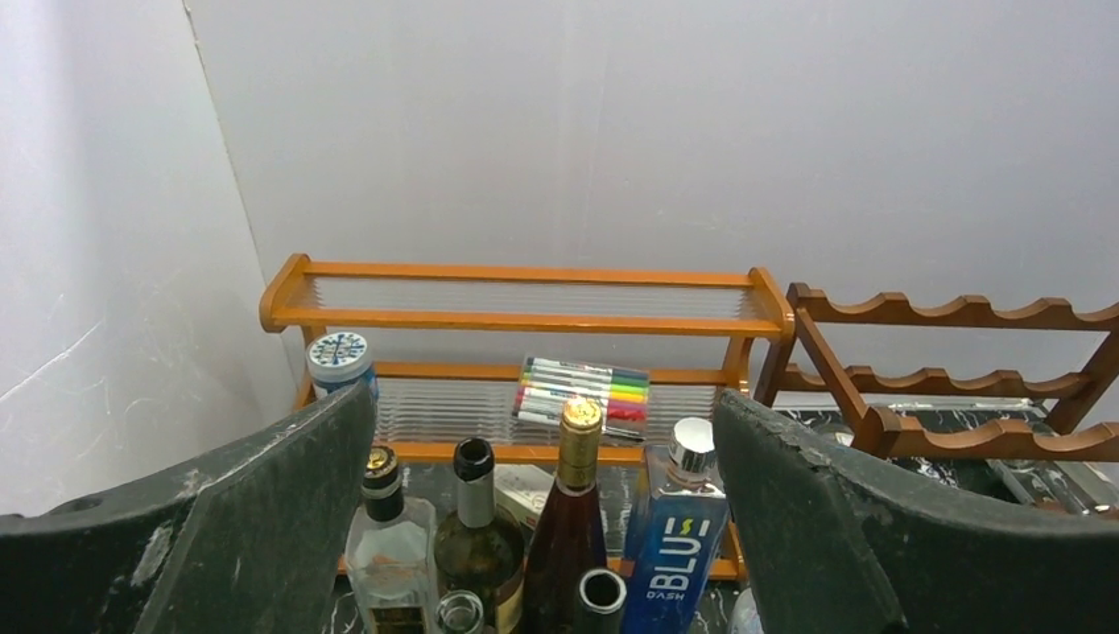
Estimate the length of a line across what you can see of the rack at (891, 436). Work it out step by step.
Physical size ≈ 43.5 cm
Edge pixels: (764, 365), (1108, 386)
Apparent size = sqrt((1108 - 764)^2 + (386 - 365)^2) = 345 px
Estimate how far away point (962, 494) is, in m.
0.076
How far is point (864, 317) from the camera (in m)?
0.652
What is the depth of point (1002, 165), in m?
0.698
